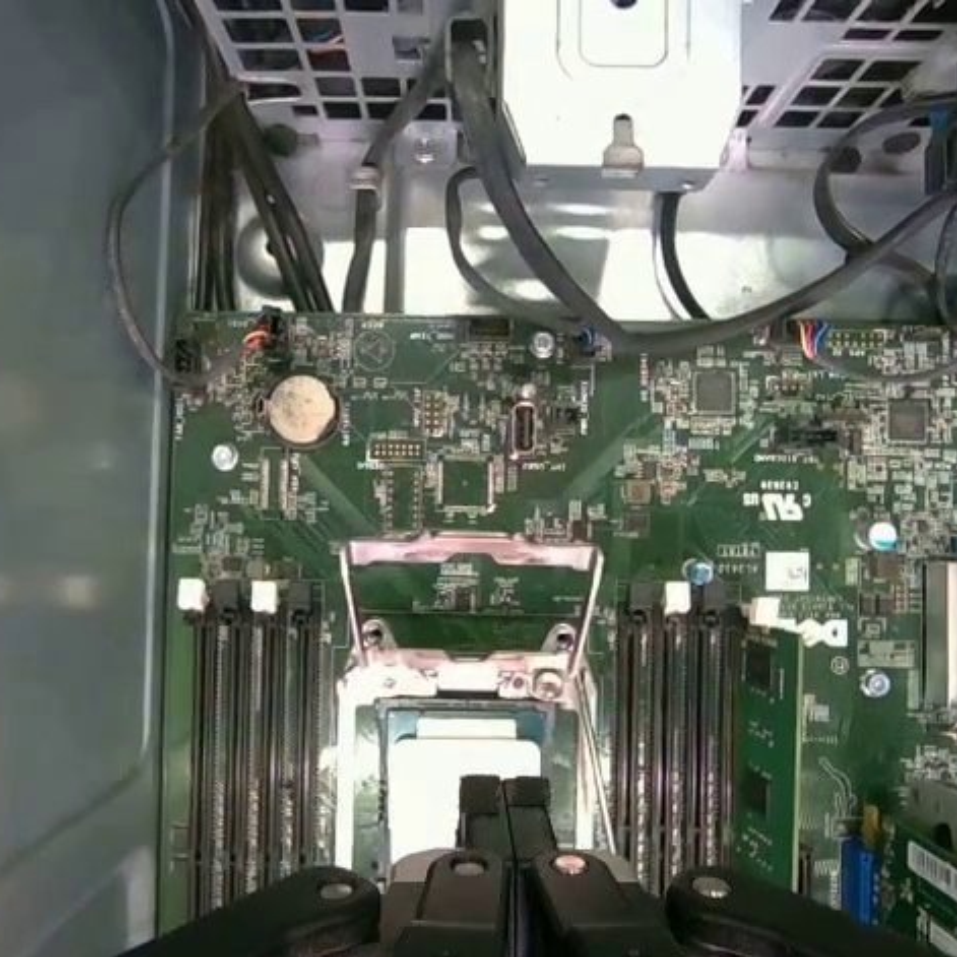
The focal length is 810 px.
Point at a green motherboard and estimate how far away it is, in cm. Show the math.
Location: (728, 519)
Edge pixels: (167, 621), (953, 621)
Apparent size = 953 - 167 = 786 px
True size: about 22.8 cm
Depth = focal length * true size / apparent size = 810 * 22.8 / 786 = 23.5 cm
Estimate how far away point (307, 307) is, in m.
0.252
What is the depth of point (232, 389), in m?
0.242
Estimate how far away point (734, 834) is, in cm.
22.9
